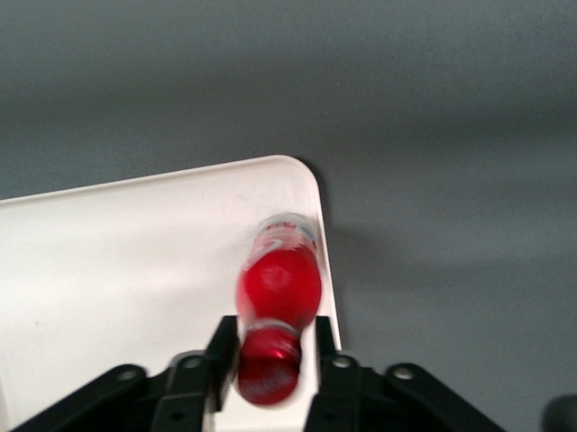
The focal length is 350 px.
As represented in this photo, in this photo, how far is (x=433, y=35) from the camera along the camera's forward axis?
0.28 metres

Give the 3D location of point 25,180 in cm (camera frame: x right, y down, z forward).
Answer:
(-25.9, -3.5, 33.4)

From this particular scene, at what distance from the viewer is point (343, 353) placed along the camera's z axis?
0.12 m

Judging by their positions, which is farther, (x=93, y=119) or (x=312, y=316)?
(x=93, y=119)

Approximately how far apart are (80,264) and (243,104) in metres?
0.22

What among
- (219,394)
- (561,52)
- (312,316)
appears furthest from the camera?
(561,52)

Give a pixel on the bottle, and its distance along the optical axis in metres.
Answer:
(280, 274), 0.168 metres

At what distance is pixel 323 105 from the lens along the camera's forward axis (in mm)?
299

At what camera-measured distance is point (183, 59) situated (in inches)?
12.01

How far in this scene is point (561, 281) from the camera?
297mm

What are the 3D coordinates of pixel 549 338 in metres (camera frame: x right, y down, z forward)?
(0.227, 0.109, 0.304)

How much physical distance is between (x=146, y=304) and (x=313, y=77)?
26.3cm

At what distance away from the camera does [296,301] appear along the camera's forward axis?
0.16 meters

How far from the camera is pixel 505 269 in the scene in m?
0.30

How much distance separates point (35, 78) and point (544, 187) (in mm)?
464

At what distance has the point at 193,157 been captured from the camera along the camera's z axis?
1.035ft

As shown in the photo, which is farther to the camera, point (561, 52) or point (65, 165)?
point (65, 165)

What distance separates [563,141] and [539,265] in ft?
0.35
